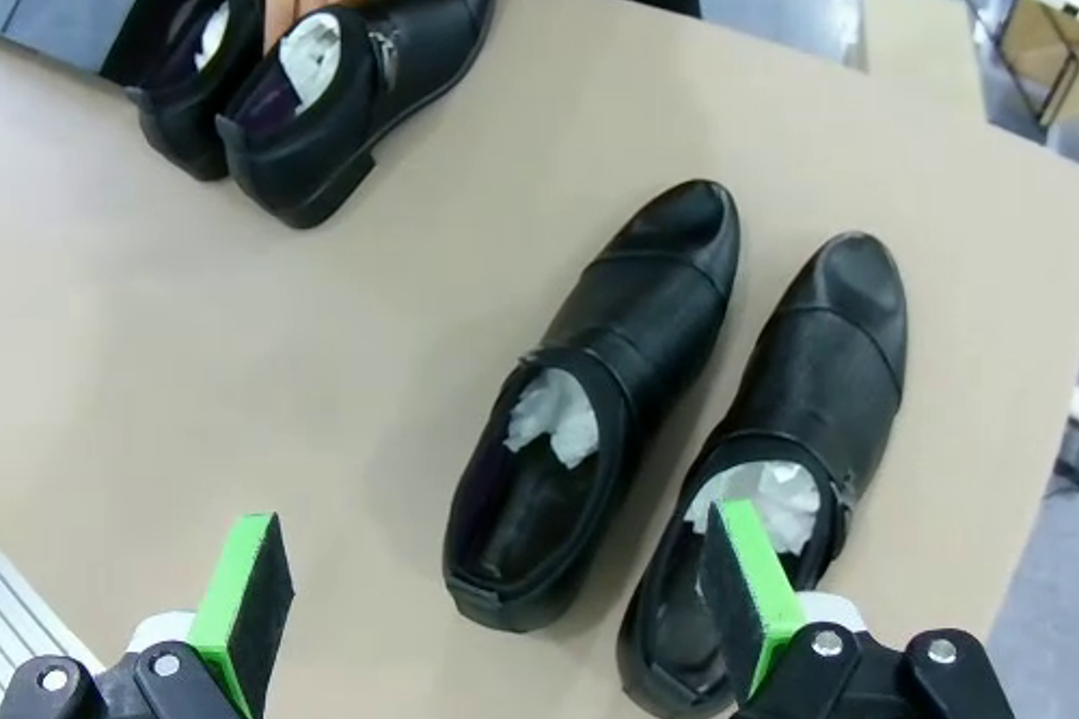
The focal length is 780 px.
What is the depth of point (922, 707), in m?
0.087
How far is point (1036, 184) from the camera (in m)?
0.411
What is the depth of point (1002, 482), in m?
0.356
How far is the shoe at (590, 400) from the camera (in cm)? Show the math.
True span ≈ 7.1 cm
Edge pixels: (521, 361), (652, 435)
Apparent span = √((652 − 521)² + (435 − 361)²) = 150 px
Distance from the camera = focal length × true span ÷ apparent span = 780 × 7.1 ÷ 150 = 36.9 cm
